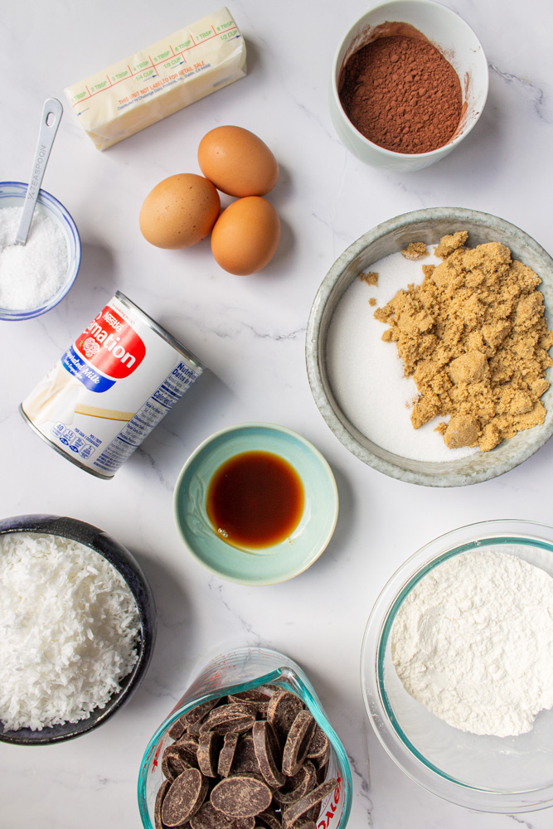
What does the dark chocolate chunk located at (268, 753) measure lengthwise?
3.9 cm.
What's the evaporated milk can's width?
7.1 cm.
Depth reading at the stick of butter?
41.7 cm.
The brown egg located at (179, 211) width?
4.4 cm.
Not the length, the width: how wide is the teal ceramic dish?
11.1 cm.
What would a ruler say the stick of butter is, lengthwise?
11.8 cm.
